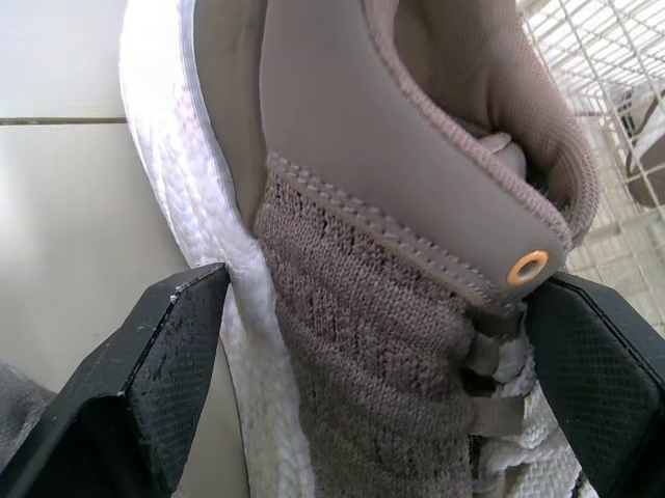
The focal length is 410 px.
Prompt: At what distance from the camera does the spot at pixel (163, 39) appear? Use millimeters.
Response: 106 millimeters

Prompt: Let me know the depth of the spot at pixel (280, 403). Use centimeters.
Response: 10.1 centimeters

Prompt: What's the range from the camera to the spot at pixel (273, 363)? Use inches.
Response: 3.9 inches

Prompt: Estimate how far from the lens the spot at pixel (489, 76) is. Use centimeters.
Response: 8.9 centimeters

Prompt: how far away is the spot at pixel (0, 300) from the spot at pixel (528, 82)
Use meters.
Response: 0.134 meters

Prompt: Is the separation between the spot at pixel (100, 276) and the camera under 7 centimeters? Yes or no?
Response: no

